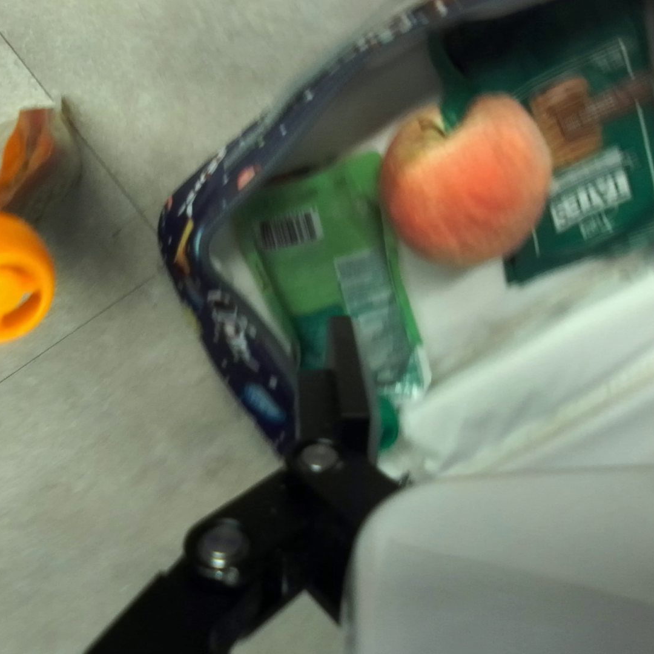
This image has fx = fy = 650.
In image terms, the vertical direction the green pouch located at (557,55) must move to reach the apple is down.
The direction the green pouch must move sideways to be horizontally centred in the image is left.
